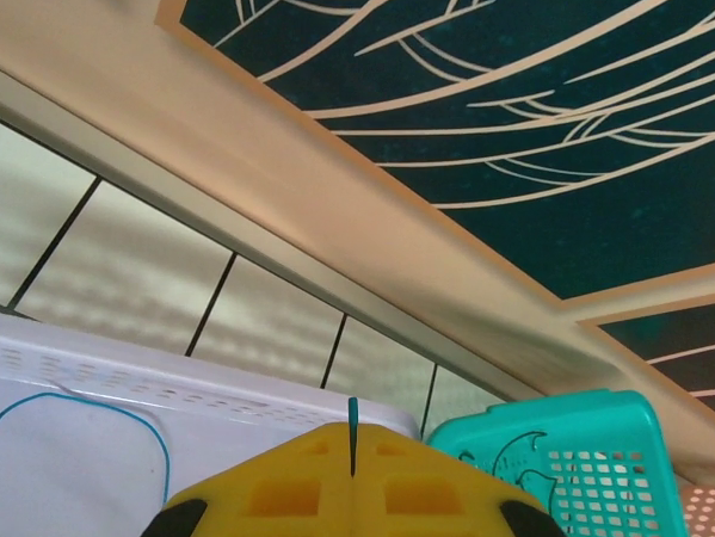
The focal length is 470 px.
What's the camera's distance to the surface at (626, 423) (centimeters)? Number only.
39.3
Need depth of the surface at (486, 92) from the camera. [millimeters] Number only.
223
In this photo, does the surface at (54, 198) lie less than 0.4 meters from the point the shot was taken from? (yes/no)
yes
